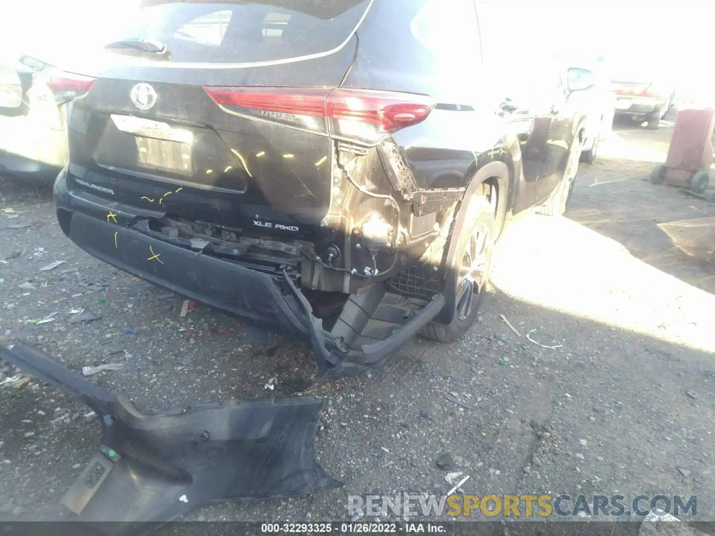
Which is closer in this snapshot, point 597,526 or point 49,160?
point 597,526

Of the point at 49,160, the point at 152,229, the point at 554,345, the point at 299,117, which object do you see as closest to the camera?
the point at 299,117

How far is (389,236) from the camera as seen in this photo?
96.9 inches

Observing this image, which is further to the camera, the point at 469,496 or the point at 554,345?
the point at 554,345

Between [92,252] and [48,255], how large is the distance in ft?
6.28

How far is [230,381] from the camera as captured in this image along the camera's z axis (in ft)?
10.1

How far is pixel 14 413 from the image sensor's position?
8.95ft

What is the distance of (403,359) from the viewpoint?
3441mm

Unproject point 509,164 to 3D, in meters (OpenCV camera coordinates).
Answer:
(1.01, -0.69, 3.63)

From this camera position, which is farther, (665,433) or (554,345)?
(554,345)

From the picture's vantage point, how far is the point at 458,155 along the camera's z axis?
2.85 meters

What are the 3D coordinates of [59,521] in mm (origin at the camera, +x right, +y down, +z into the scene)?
(-1192, 1014, 2184)

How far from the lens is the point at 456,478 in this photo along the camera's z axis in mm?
2572

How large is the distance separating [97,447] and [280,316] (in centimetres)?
110

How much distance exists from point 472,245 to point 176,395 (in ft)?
6.65

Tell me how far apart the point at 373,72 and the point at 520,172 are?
192 cm

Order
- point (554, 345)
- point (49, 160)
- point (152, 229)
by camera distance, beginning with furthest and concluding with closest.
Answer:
point (49, 160) > point (554, 345) > point (152, 229)

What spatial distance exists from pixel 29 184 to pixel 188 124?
4.50 m

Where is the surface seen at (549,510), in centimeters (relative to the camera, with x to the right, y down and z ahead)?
(86, 109, 245)

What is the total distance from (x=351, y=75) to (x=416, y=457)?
71.1 inches

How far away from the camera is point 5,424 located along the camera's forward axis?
2.65 metres

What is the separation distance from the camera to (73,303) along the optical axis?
379 cm

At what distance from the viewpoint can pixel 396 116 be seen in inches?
90.1
